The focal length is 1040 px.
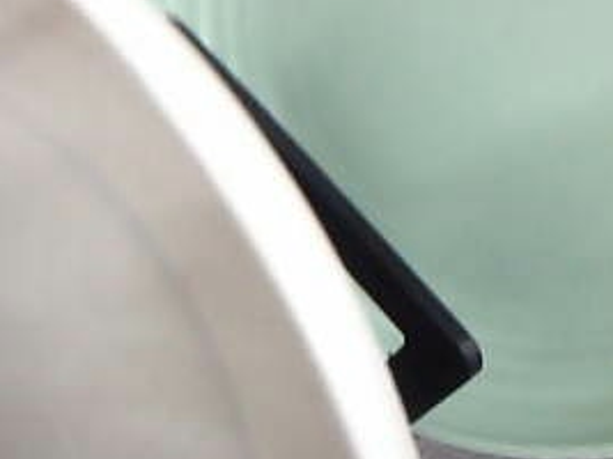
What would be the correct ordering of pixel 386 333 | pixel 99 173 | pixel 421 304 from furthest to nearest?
pixel 386 333 > pixel 421 304 > pixel 99 173

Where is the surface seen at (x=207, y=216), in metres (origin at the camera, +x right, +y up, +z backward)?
(-0.012, 0.002, -0.128)

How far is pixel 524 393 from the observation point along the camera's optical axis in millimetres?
259

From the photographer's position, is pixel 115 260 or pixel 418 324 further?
pixel 418 324

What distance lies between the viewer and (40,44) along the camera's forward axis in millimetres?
132

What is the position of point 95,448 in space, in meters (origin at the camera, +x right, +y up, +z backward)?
(-0.033, -0.035, -0.165)

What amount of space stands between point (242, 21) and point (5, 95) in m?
0.144

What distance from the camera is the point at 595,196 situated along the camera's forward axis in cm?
25.0

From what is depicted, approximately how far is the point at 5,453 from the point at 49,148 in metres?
0.063

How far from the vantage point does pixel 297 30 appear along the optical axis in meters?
0.279

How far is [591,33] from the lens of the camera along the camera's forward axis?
0.244 metres

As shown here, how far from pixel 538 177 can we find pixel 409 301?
0.052 metres

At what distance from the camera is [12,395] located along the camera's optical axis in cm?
17.4

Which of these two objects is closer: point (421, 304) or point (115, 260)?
point (115, 260)

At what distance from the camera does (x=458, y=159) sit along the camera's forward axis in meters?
0.265

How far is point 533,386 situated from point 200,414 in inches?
5.18

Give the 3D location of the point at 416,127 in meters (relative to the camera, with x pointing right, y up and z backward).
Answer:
(0.028, 0.026, -0.269)

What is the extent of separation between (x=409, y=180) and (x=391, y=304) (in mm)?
48

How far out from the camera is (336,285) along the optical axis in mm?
103

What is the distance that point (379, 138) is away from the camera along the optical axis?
0.898ft

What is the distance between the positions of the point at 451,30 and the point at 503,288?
66 millimetres

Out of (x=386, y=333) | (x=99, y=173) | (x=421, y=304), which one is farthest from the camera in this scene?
(x=386, y=333)
